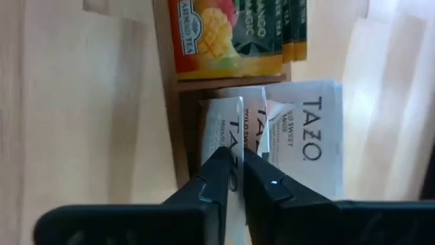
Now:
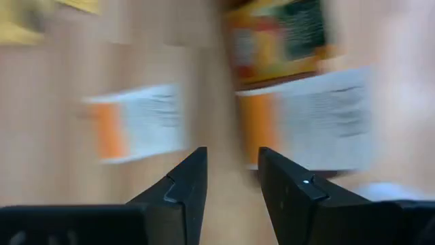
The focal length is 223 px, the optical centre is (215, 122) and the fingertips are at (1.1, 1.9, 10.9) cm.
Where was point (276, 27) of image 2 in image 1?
[230, 6]
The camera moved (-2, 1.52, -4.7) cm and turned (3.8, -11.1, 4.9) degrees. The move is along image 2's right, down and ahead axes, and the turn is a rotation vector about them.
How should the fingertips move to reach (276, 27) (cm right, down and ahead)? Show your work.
Same point in image 1: (230, 6)
Lens distortion: small
Corrected for the turn = (230, 6) rotated by (-3.8, 11.1, -4.9) degrees = (264, 19)
Parallax in x = 264 - 276 = -12 px
Pixels from centre = 264 - 215 = 49 px
Depth = (focal length * move right - pixels from centre * move ahead) / parallax = (223 * (-2) - 49 * (-4.7)) / (-12) = (-446 - (-230.3)) / (-12) = -215.7 / (-12) = 18.0 cm
Right of the camera = (x - centre x) * depth / focal length = (276 - 215) * 18.0 / 223 = 4.9 cm
Down from the camera = (y - centre y) * depth / focal length = (27 - 122) * 18.0 / 223 = -7.7 cm
Offset = (right, down, depth) - fingertips = (4.9, -7.7, 18.0) - (1.1, 1.9, 10.9) = (3.8, -9.6, 7.1) cm
If I closed now, would that point be between the fingertips? no
